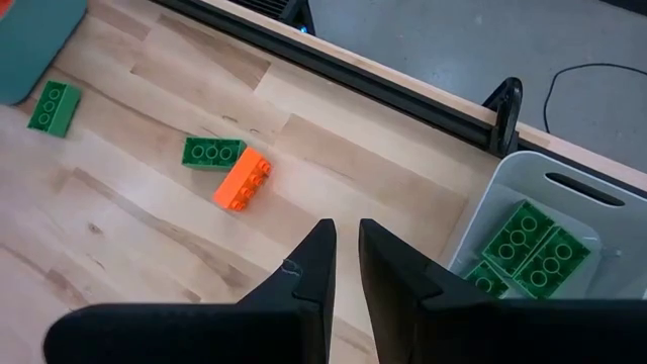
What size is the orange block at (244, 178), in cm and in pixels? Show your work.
True size ≈ 6.3 cm
Edge pixels: (225, 207), (261, 155)
Size in the image = √((261 − 225)² + (207 − 155)²) = 63 px
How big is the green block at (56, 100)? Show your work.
True size ≈ 6.3 cm
Edge pixels: (46, 132), (63, 83)
Size in the image = √((63 − 46)² + (132 − 83)²) = 52 px
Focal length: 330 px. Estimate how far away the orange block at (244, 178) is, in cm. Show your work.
Distance from the camera = focal length × true size ÷ size in the image = 330 × 6.3 ÷ 63 = 33.0 cm
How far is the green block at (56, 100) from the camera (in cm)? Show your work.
Distance from the camera = focal length × true size ÷ size in the image = 330 × 6.3 ÷ 52 = 40.0 cm
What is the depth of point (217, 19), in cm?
39.5
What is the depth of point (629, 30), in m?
1.172
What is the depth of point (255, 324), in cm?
3.4
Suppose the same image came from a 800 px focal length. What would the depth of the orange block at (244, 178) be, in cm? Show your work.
Distance from the camera = focal length × true size ÷ size in the image = 800 × 6.3 ÷ 63 = 80.0 cm
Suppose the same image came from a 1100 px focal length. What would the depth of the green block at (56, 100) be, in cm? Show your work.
Distance from the camera = focal length × true size ÷ size in the image = 1100 × 6.3 ÷ 52 = 133.3 cm
